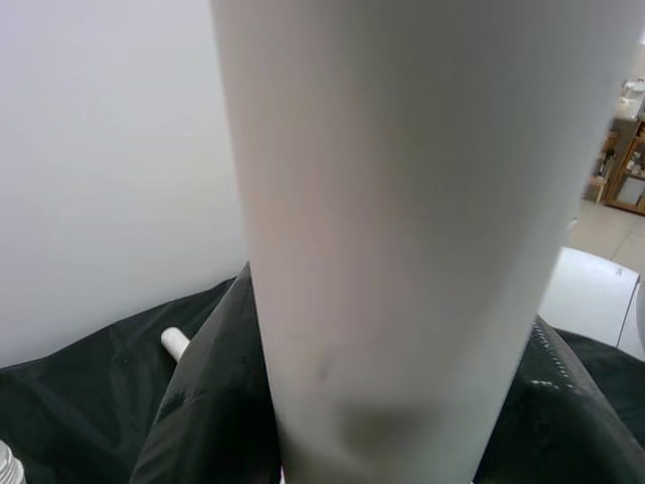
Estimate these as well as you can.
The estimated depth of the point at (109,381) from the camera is 0.472 metres.
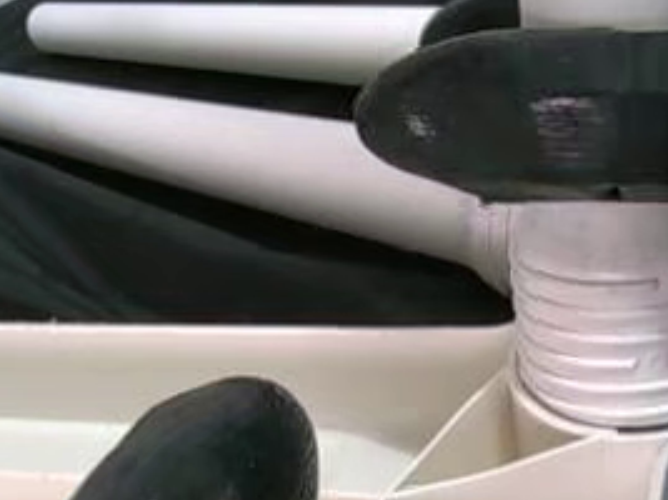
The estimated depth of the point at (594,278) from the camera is 0.198 metres.
